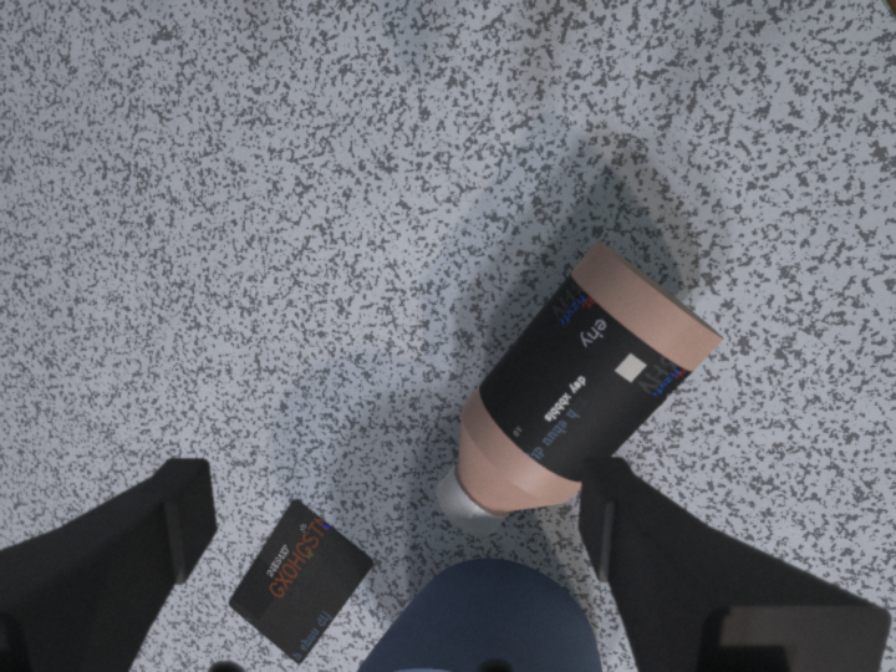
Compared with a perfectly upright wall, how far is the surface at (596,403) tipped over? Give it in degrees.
76
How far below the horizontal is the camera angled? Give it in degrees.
71
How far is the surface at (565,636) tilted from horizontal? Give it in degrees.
83
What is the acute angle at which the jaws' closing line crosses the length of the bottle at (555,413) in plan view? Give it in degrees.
53
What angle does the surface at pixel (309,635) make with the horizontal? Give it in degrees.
0
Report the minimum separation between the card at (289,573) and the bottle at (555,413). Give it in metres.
0.076
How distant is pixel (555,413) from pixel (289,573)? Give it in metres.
0.196
